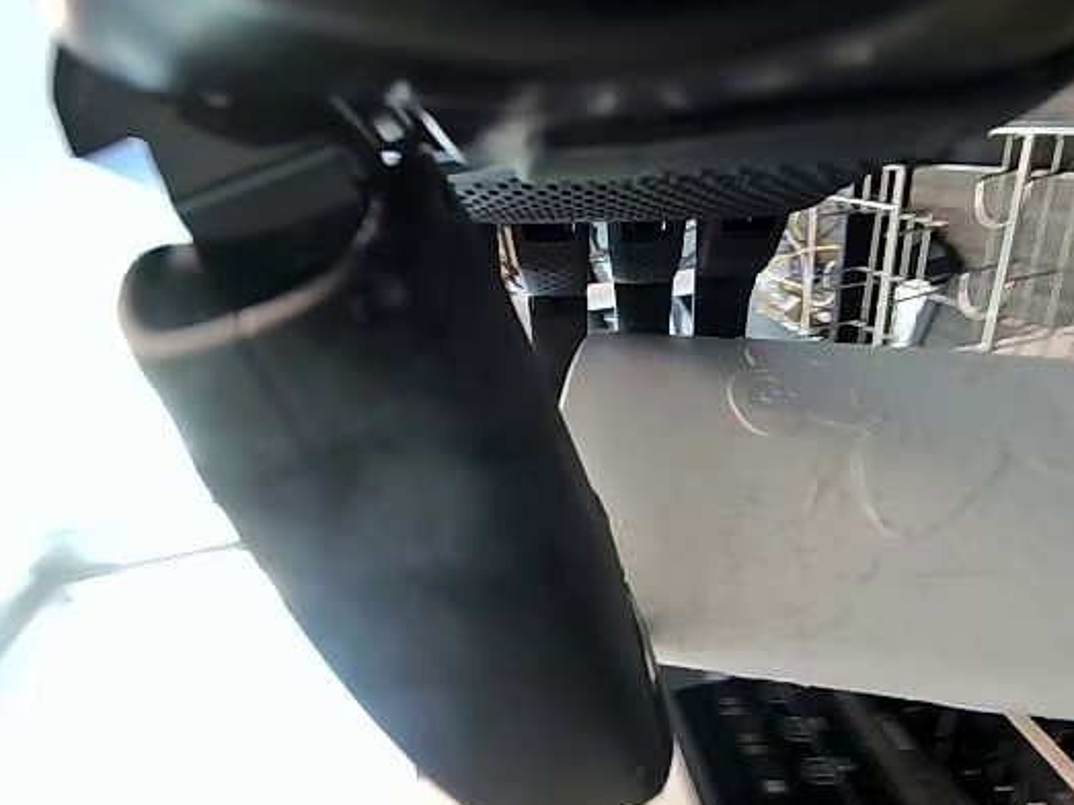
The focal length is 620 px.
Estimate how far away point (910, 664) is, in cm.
9.4
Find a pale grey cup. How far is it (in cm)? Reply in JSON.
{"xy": [896, 524], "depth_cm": 8.9}
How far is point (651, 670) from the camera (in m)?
0.085
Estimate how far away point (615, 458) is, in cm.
10.6
